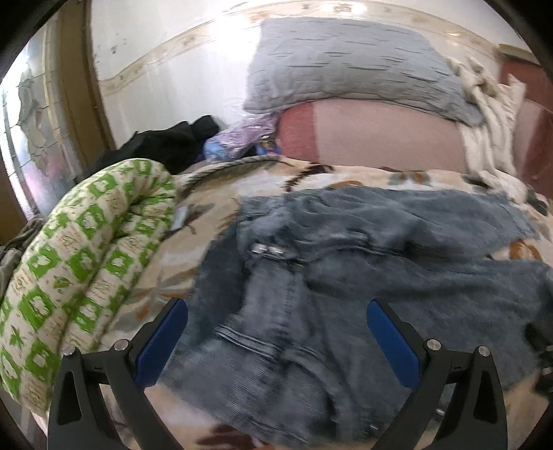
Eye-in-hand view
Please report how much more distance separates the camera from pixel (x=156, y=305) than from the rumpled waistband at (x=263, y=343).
Approx. 75 millimetres

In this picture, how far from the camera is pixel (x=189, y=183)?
Approx. 427 millimetres

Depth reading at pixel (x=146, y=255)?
Approx. 296 millimetres

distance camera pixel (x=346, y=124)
Approx. 434 millimetres

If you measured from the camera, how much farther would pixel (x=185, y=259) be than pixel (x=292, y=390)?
Approx. 170 millimetres

